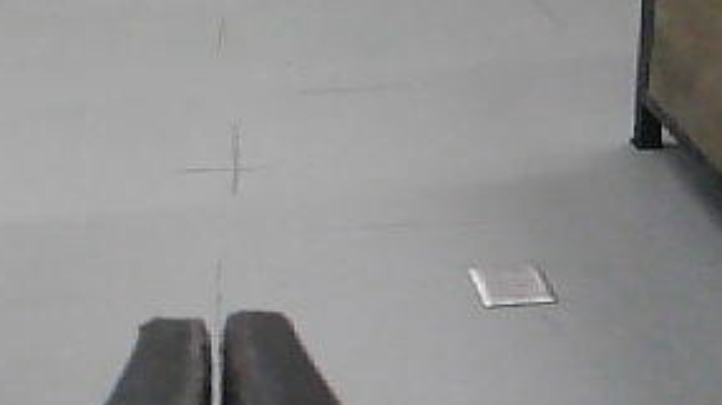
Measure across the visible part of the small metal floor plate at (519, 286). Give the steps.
Real size: about 12.3 cm
Edge pixels: (474, 288), (552, 285)
Size in pixels = sqrt((552 - 474)^2 + (288 - 285)^2) = 78 px
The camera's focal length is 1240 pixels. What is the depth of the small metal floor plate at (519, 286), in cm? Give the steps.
Depth = focal length * real size / size in pixels = 1240 * 12.3 / 78 = 195.5 cm
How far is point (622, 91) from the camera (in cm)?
271.3
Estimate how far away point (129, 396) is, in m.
0.099
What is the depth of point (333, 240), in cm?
218.3
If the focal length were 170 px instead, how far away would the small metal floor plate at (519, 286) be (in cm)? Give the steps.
Depth = focal length * real size / size in pixels = 170 * 12.3 / 78 = 26.8 cm
